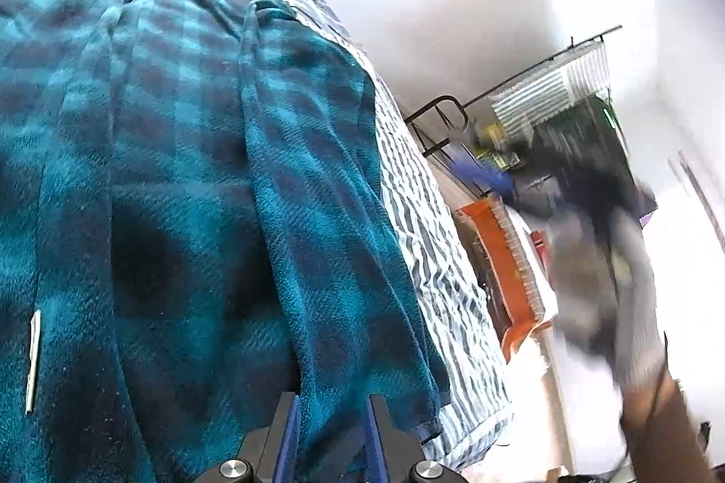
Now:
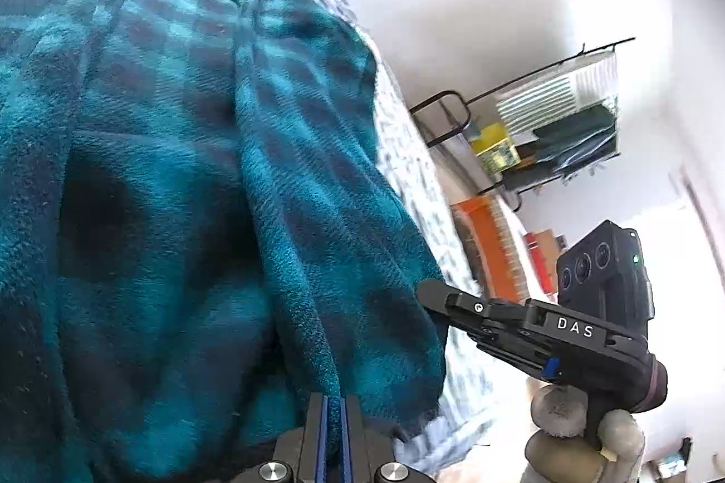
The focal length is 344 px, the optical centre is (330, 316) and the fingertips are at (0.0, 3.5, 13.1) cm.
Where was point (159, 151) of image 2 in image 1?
[191, 201]
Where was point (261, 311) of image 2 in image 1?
[285, 337]
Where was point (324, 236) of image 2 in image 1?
[330, 265]
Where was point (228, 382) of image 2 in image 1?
[265, 401]
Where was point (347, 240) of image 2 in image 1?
[350, 267]
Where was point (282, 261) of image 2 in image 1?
[288, 291]
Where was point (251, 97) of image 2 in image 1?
[260, 137]
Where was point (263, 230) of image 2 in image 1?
[275, 263]
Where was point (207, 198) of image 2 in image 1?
[236, 240]
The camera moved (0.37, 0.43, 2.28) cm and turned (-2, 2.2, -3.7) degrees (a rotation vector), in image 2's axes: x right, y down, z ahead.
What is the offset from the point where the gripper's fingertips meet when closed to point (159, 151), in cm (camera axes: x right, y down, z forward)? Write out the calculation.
Same point in image 1: (191, 201)
Lens distortion: too large to triangulate
Estimated depth ≈ 11.6 cm
Right of the camera ≈ -7.0 cm
Down from the camera ≈ -6.7 cm
From the fingertips = (right, down, depth) − fingertips = (-7.0, -6.7, 11.6) − (0.0, 3.5, 13.1) = (-7.0, -10.2, -1.5) cm
Would closing now pinch that exact spot? no
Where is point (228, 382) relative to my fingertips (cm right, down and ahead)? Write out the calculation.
Same point in image 1: (265, 401)
Lens distortion: too large to triangulate
Estimated depth ≈ 12.0 cm
Right of the camera ≈ -3.7 cm
Down from the camera ≈ 2.4 cm
From the fingertips = (right, down, depth) − fingertips = (-3.7, 2.4, 12.0) − (0.0, 3.5, 13.1) = (-3.7, -1.1, -1.1) cm
Would closing now pinch that exact spot? maybe
